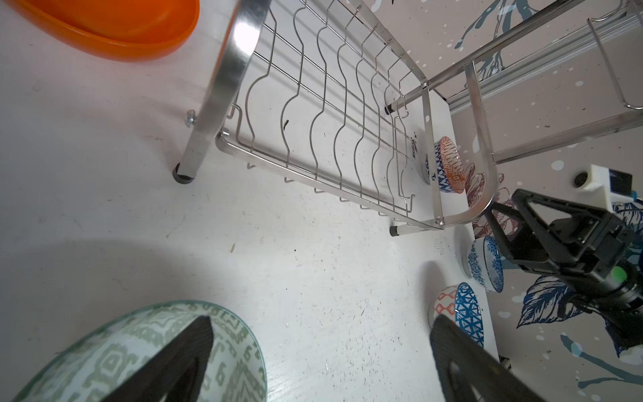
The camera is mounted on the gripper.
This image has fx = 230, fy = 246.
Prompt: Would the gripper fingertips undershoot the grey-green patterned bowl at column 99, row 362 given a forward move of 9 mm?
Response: Yep.

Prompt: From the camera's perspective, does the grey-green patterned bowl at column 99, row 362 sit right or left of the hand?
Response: left

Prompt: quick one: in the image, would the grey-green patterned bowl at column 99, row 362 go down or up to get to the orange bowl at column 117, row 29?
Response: up

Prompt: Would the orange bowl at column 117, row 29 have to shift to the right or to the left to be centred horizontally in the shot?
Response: right

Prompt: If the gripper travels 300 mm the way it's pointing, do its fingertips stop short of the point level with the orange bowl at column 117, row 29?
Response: Nope.

